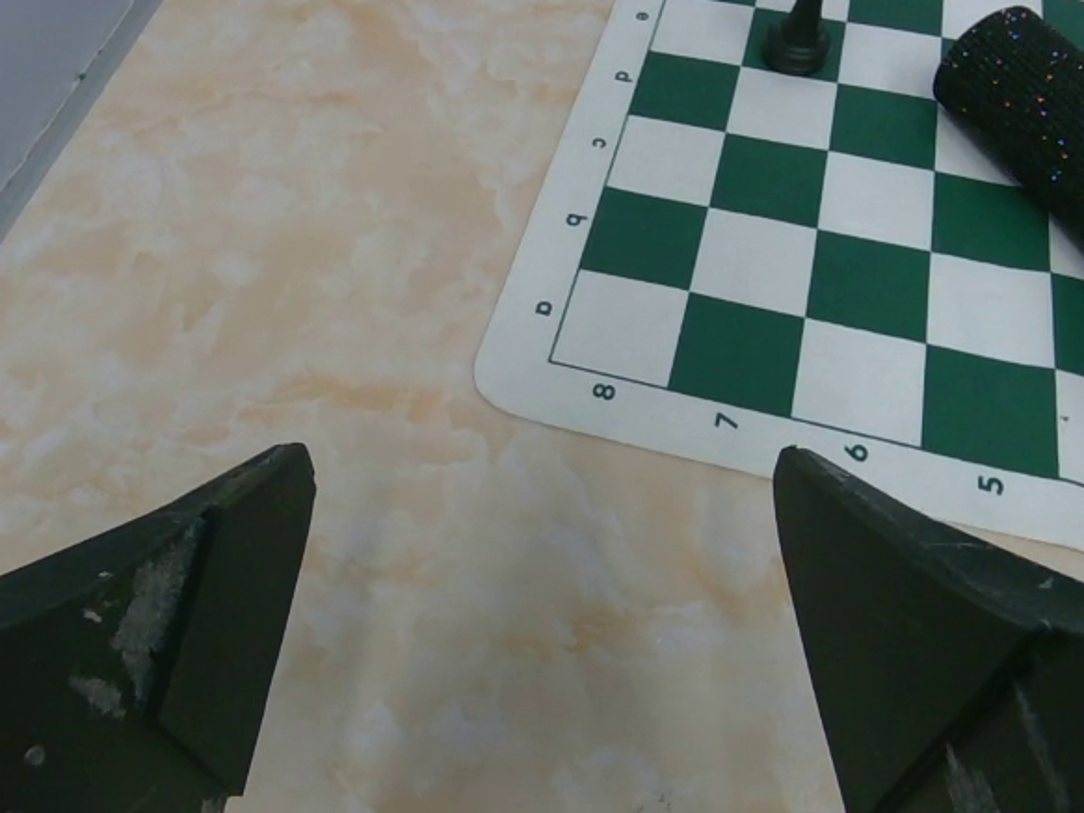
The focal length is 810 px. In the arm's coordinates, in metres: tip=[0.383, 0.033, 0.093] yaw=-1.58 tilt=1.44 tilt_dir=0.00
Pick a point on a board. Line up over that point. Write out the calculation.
Board: at (793, 281)
Where the gripper would land: (544, 595)
Error right in the image ≈ 0.080 m
Error up in the image ≈ 0.101 m
Image right, in the arm's axes = (cos(yaw), sin(yaw)) = (cos(-1.58), sin(-1.58)) = (-0.009, -1.000)
Image up, in the arm's axes = (-sin(yaw), cos(yaw)) = (1.000, -0.009)
Move = error right × image right + error up × image up = 0.080 × (-0.009, -1.000) + 0.101 × (1.000, -0.009) = (0.100, -0.081) m
New position = tip + move = (0.383, 0.033) + (0.100, -0.081) = (0.483, -0.048) m
Length of the move = √(0.100² + (-0.081)²) = 0.129 m
Lined up already (within 0.02 m)? 0.129 ≥ 0.02, so no
